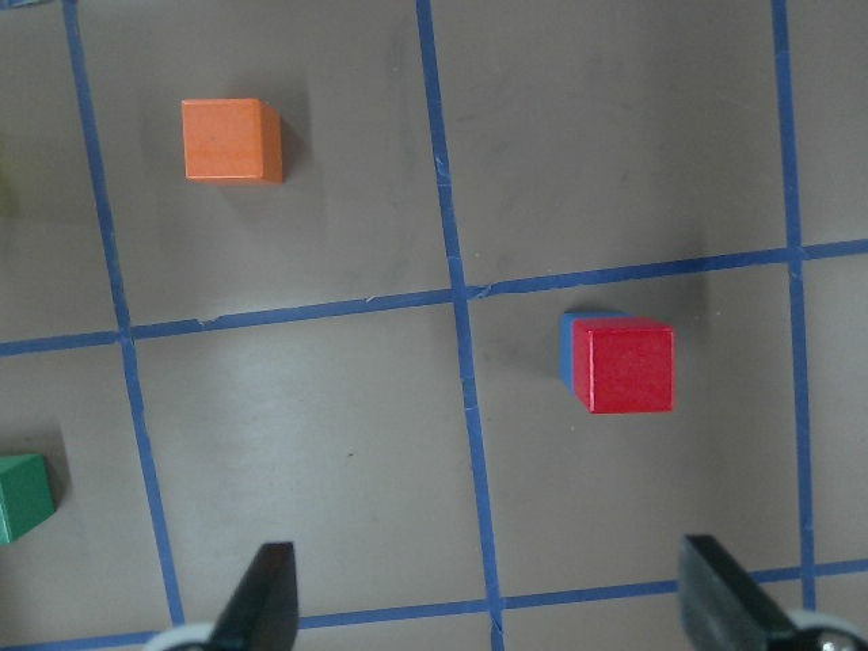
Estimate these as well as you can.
If we only count the gripper's forward direction, how far is the green block at pixel (25, 494) from the fingertips in inches?

approx. 11.0 inches

How much approach distance remains between the fingertips and the red block at pixel (621, 353) in inches?

approx. 7.8 inches

Side of the green block at pixel (25, 494) with respect to the end effector: left or right?

left

how far left or right do the fingers have to go to be in line with the red block at pixel (621, 353)
Give it in inches.

right: 3.6 inches

